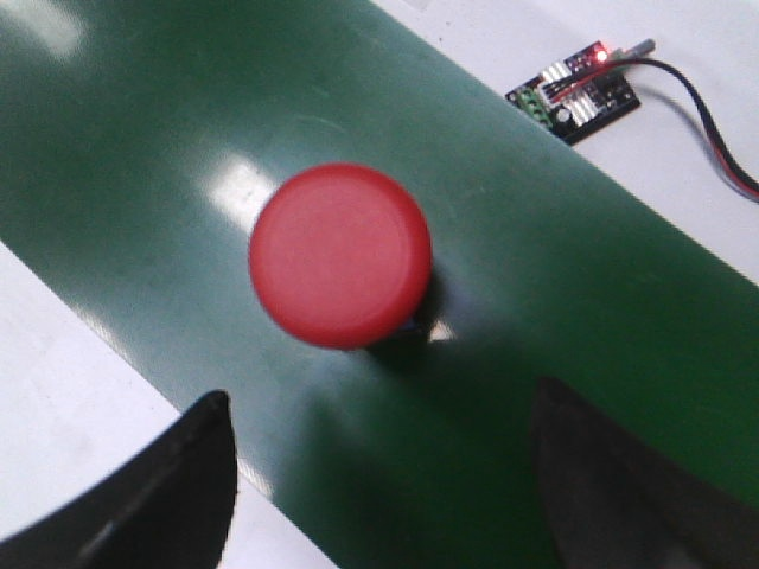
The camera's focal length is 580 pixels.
**Pick the farther one: the small circuit board or the red cap.**
the small circuit board

**For my lab report, what is the width of the red cap?**
roughly 4 centimeters

**Based on this photo, what's the distance between the red cap near (340, 254) and the small circuit board near (575, 96)?**
roughly 18 centimeters

